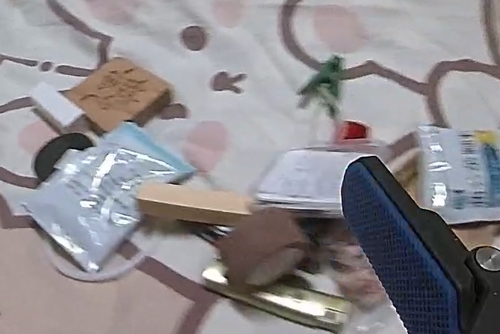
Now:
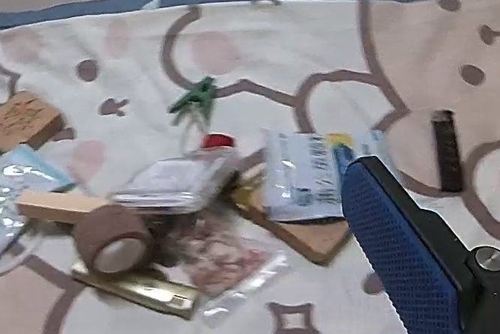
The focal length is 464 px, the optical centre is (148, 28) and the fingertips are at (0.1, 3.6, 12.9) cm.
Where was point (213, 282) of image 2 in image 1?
[369, 293]
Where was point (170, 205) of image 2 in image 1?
[325, 208]
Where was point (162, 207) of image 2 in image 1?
[316, 209]
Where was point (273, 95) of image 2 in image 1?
[404, 81]
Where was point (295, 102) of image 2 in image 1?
[426, 91]
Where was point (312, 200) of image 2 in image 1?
[465, 203]
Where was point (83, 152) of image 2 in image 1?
[201, 135]
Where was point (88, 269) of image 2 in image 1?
[228, 278]
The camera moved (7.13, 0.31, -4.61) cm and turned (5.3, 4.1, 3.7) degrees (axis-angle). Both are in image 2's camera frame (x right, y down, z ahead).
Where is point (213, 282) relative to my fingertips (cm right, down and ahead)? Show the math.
Same point in image 1: (369, 293)
Lens distortion: too large to triangulate
Depth by eye ≈ 23.0 cm
Right of the camera ≈ 3.6 cm
Down from the camera ≈ 14.2 cm
From the fingertips = (right, down, depth) - fingertips = (3.6, 14.2, 23.0) - (0.1, 3.6, 12.9) = (3.5, 10.6, 10.1) cm
Is that point where the fingertips would close? no
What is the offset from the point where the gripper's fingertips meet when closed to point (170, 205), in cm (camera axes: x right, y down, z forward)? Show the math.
Same point in image 1: (325, 208)
Lens distortion: too large to triangulate
Depth by eye ≈ 25.1 cm
Right of the camera ≈ 1.2 cm
Down from the camera ≈ 10.1 cm
From the fingertips = (right, down, depth) - fingertips = (1.2, 10.1, 25.1) - (0.1, 3.6, 12.9) = (1.1, 6.5, 12.2) cm
Is that point where the fingertips would close? no
